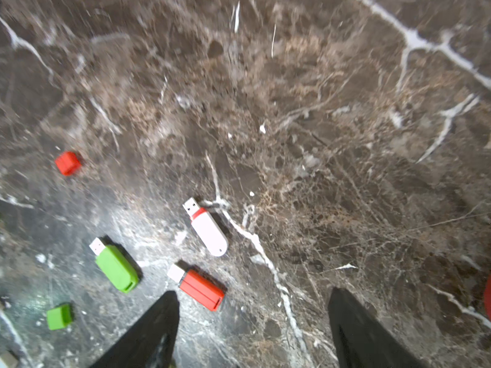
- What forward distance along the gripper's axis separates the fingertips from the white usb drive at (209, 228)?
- 8.5 centimetres
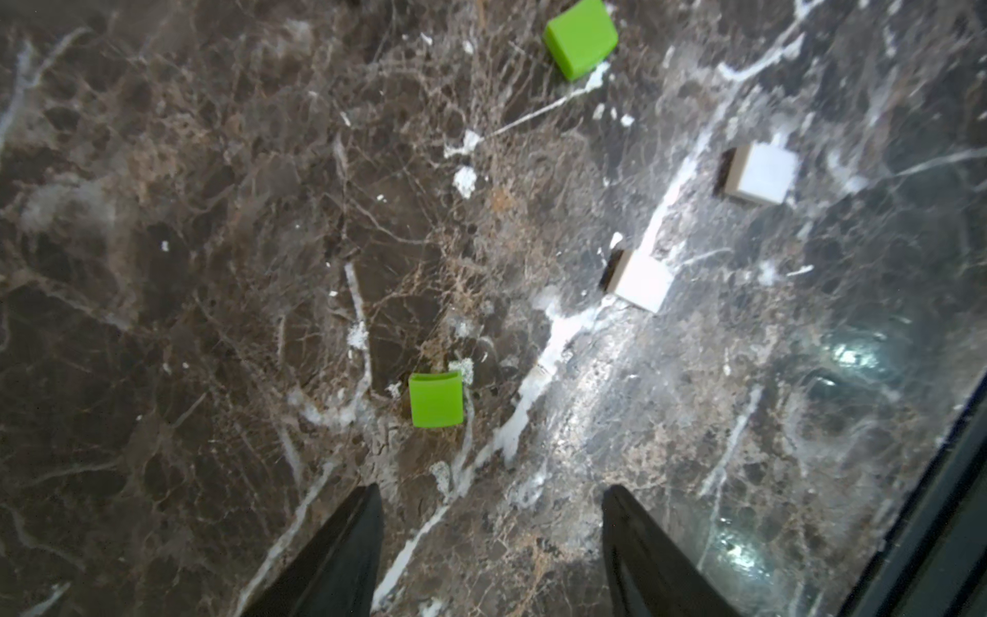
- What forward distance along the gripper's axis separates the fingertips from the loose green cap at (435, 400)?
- 3.2 centimetres
